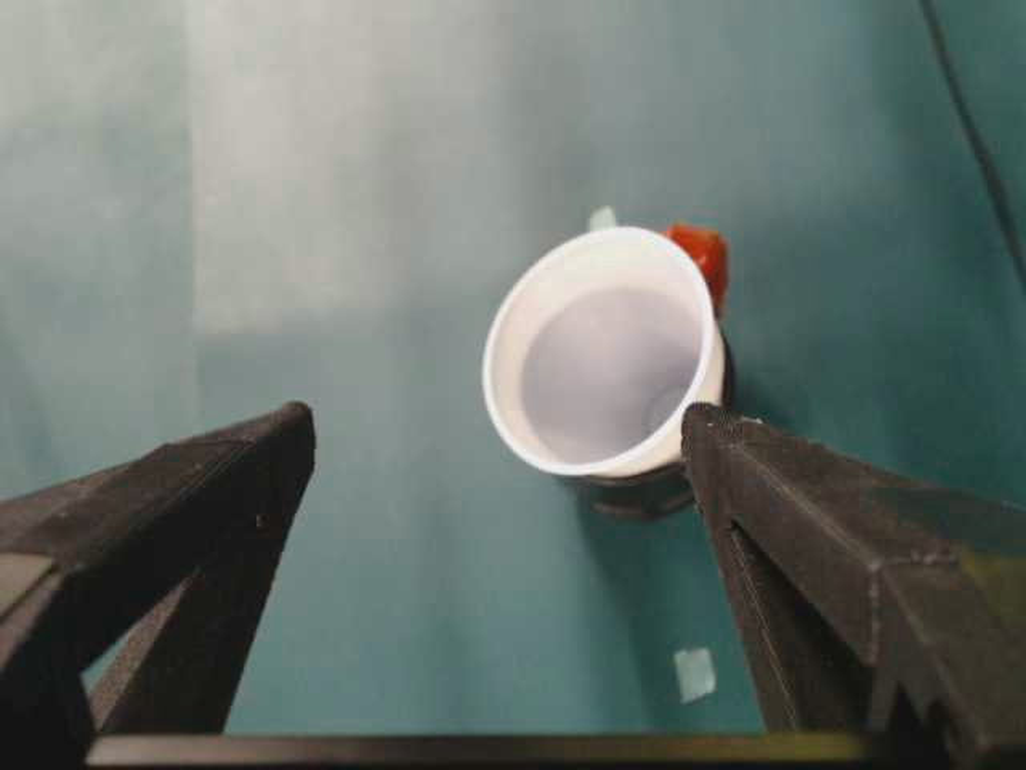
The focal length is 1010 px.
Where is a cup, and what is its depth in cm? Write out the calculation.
Position in the image: (603, 345)
Edge pixels: (566, 243), (635, 478)
Span in pixels = √((635 − 566)² + (478 − 243)²) = 245 px
Real span ≈ 8.1 cm
Distance from the camera = focal length × real span / span in pixels = 1010 × 8.1 / 245 = 33.4 cm
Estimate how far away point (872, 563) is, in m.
0.069
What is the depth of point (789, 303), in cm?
40.1
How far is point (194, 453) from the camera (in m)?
0.095
